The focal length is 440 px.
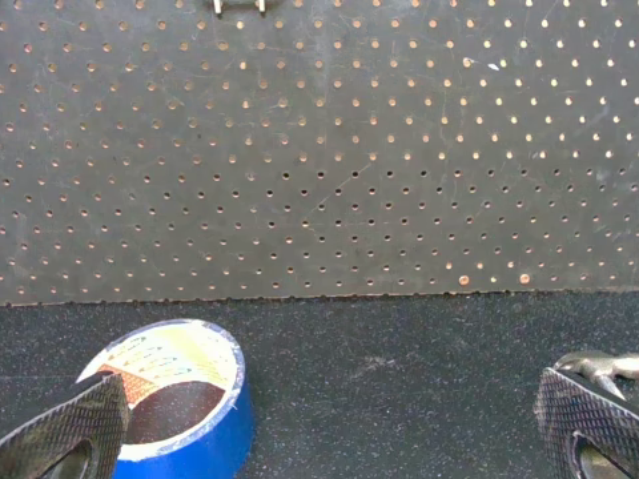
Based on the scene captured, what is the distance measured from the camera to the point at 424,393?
27.8 centimetres

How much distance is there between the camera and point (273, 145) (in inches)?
12.51

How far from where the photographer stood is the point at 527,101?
0.306 meters

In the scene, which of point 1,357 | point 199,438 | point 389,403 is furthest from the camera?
point 1,357

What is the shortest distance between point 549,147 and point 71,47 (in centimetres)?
34.2

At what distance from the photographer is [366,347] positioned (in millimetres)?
315

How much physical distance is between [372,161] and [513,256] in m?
0.142

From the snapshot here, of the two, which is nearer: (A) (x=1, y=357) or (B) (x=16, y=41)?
(B) (x=16, y=41)

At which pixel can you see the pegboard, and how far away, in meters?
[336,147], 0.318 meters

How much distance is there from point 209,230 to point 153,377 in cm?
11.6

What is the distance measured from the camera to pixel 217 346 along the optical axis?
0.261m

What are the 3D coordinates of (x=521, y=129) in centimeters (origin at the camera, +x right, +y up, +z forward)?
(14.7, 8.0, 31.2)

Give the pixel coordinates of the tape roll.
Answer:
(169, 391)

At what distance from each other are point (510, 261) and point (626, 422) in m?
0.299

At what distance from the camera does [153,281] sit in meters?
0.360

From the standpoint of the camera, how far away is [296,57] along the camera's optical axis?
295 millimetres

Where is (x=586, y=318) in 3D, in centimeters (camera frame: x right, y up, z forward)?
(21.0, -6.2, 33.5)

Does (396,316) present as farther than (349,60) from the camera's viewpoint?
Yes

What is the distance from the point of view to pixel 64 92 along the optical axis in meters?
0.306
